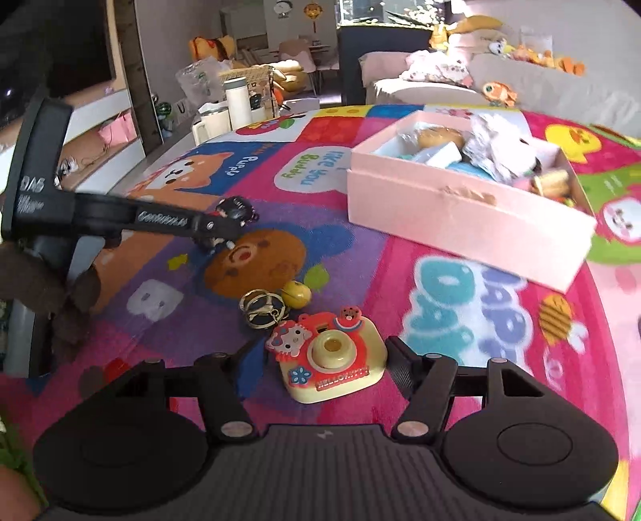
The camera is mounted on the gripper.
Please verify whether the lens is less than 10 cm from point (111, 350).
No.

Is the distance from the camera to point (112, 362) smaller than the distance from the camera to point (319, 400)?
No.

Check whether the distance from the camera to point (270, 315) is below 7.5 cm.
No.

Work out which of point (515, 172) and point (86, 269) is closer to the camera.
The closer one is point (86, 269).

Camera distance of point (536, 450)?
Depth: 4.0 cm.

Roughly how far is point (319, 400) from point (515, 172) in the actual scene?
About 25.2 cm, straight-line.

